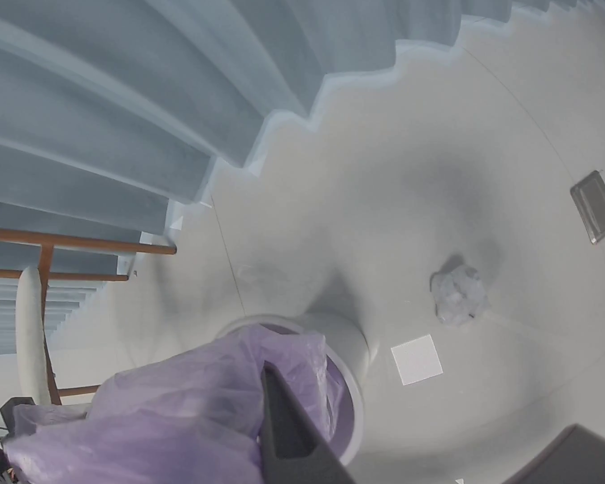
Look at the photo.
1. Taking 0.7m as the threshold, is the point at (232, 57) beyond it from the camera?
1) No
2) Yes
1
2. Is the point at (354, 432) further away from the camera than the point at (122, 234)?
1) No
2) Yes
1
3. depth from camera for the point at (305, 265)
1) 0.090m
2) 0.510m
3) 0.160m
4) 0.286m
2
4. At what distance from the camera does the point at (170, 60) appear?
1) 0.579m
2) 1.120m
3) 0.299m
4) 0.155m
3
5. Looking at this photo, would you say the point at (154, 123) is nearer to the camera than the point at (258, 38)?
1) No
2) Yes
1
